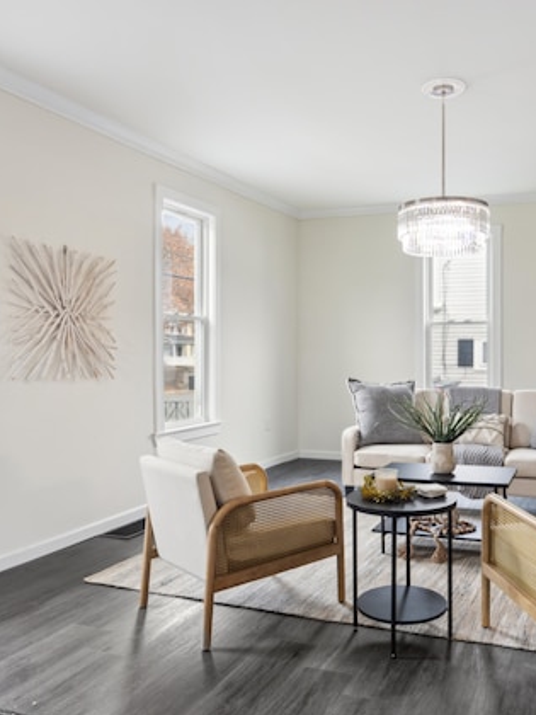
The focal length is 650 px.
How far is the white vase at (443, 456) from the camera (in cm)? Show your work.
Endpoints: (442, 442), (442, 475)
Real size: about 18.0 cm
Size in pixels = 475 - 442 = 33 px
Depth = focal length * real size / size in pixels = 650 * 18.0 / 33 = 354.5 cm
